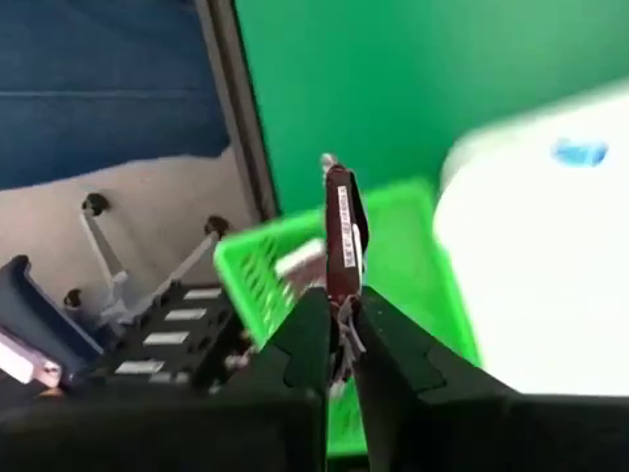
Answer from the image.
Q1. The green basket at pixel x=408, y=268: nearer than 39 centimeters to the end effector's fingertips?
A1. yes

